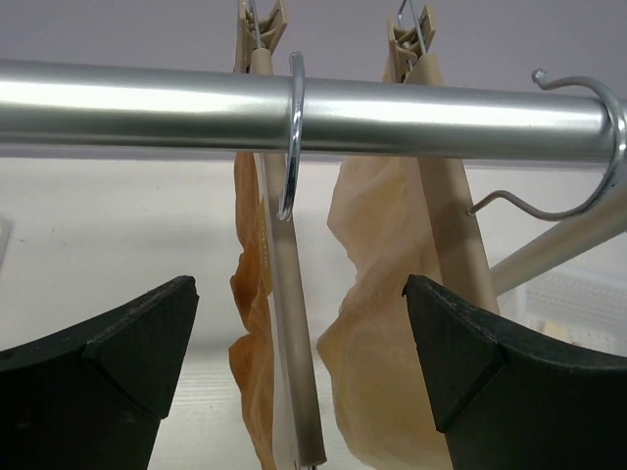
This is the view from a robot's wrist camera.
- gripper tip distance to the bar @ (53, 103): 10 cm
